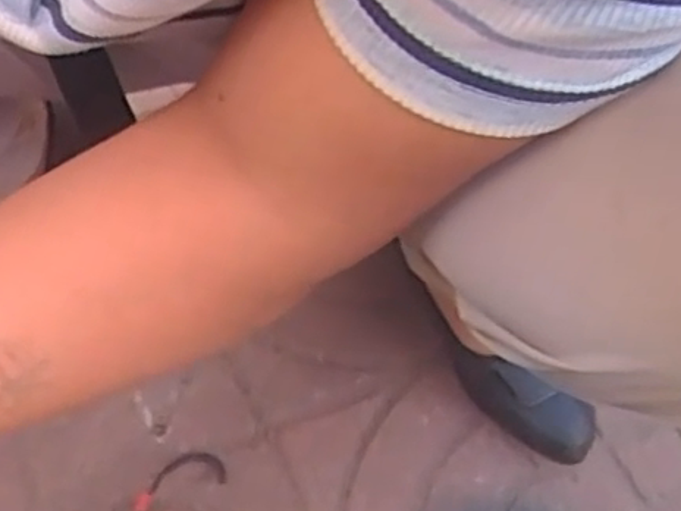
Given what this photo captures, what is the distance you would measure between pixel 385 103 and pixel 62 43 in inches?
4.12

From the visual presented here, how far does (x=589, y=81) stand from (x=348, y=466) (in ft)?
1.284

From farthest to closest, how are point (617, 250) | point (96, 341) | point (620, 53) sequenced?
point (96, 341)
point (617, 250)
point (620, 53)

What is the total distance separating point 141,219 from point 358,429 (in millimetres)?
342

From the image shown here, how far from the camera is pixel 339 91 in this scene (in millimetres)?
233

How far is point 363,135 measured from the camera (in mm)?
239

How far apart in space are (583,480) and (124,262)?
1.253 ft

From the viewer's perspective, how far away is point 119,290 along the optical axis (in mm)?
267

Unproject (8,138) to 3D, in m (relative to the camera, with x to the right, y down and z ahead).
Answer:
(-0.209, -0.073, 0.554)

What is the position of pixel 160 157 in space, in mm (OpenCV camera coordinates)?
(-57, -31, 279)

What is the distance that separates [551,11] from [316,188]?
84mm

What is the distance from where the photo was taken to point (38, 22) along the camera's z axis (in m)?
0.269

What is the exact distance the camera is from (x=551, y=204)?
9.81 inches

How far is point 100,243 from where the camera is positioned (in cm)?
26.7

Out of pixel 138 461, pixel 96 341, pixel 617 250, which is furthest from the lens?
pixel 138 461

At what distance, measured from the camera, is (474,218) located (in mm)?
273

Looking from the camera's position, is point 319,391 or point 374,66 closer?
point 374,66

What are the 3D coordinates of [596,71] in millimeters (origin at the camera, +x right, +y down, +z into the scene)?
(62, -45, 219)

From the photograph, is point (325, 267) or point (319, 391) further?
point (319, 391)

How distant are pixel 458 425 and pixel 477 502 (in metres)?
0.051

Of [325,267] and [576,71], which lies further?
[325,267]

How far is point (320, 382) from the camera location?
1.968 ft

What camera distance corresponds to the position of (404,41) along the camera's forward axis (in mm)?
217
